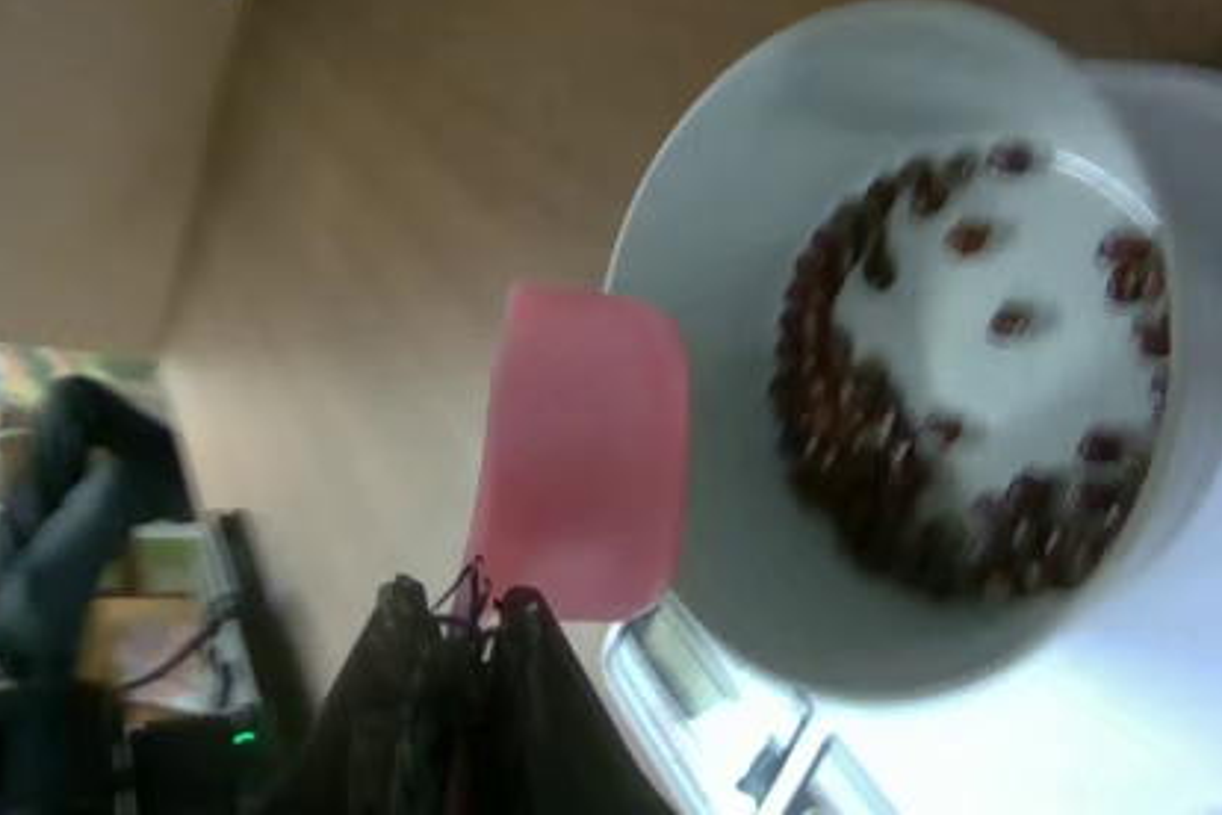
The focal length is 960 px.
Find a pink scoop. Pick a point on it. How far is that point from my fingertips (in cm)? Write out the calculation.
Where the fingertips would meet: pixel (479, 633), depth ≈ 9.5 cm
Pink scoop: pixel (580, 518), depth ≈ 10.7 cm
Forward = object depth - fingertip depth = 10.7 - 9.5 = 1.2 cm
Right of the fingertips ≈ 1.1 cm
Down from the fingertips ≈ -0.9 cm
Distance = √(forward² + right² + down²) = √(1.2² + 1.1² + (-0.9)²) = 1.9 cm
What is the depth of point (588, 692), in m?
0.07
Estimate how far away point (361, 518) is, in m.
0.52
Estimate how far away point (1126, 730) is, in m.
0.16
